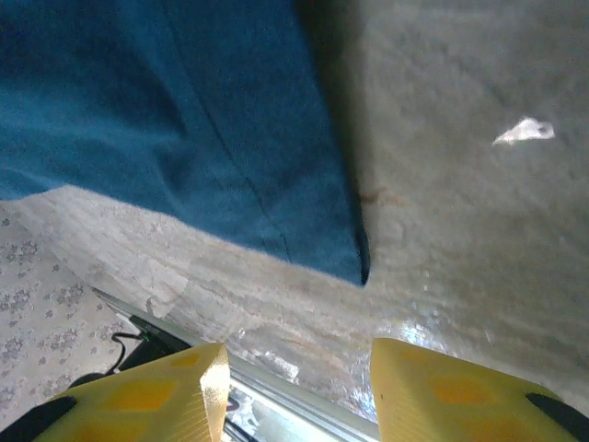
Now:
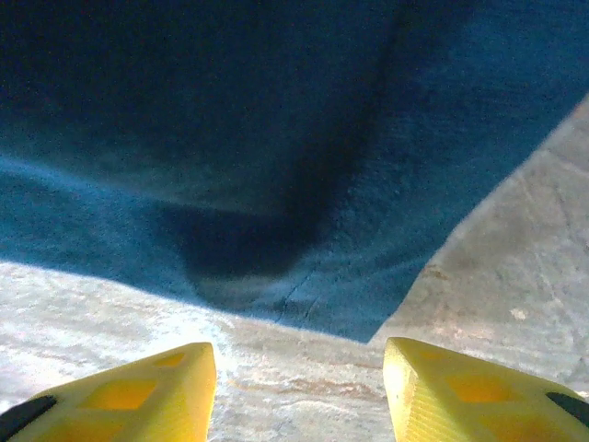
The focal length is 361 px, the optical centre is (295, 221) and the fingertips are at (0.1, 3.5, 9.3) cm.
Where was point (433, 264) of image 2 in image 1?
[383, 187]
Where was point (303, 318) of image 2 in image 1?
[286, 254]
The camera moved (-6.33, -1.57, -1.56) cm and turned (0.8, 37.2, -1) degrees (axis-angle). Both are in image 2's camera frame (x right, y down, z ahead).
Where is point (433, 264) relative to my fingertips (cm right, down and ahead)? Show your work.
In image 1: (383, 187)
Lens distortion: small
With the camera's turn undone = (383, 187) rotated by (-0.8, -37.2, 1) degrees = (139, 190)
Disparity in x = 139 - 433 = -294 px
Pixels from centre = 139 - 295 = -156 px
Depth = (focal length * move right - pixels from centre * move ahead) / disparity = (361 * (-6.33) - (-156) * (-1.56)) / (-294) = (-2285.13 - 243.36) / (-294) = -2528.49 / (-294) = 8.6 cm
Right of the camera = (x - centre x) * depth / focal length = (433 - 295) * 8.6 / 361 = 3.3 cm
Down from the camera = (y - centre y) * depth / focal length = (264 - 221) * 8.6 / 361 = 1.0 cm
Offset = (right, down, depth) - fingertips = (3.3, 1.0, 8.6) - (0.1, 3.5, 9.3) = (3.2, -2.5, -0.7) cm
Between the fingers? no
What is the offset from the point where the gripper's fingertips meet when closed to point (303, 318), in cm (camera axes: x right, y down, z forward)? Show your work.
In image 1: (286, 254)
Lens distortion: small
With the camera's turn undone = (286, 254) rotated by (-0.8, -37.2, 1) degrees = (5, 267)
Disparity in x = 5 - 303 = -298 px
Pixels from centre = 5 - 295 = -290 px
Depth = (focal length * move right - pixels from centre * move ahead) / disparity = (361 * (-6.33) - (-290) * (-1.56)) / (-298) = (-2285.13 - 452.4) / (-298) = -2737.53 / (-298) = 9.2 cm
Right of the camera = (x - centre x) * depth / focal length = (303 - 295) * 9.2 / 361 = 0.2 cm
Down from the camera = (y - centre y) * depth / focal length = (318 - 221) * 9.2 / 361 = 2.5 cm
Offset = (right, down, depth) - fingertips = (0.2, 2.5, 9.2) - (0.1, 3.5, 9.3) = (0.1, -1.0, -0.1) cm
Between the fingers? maybe
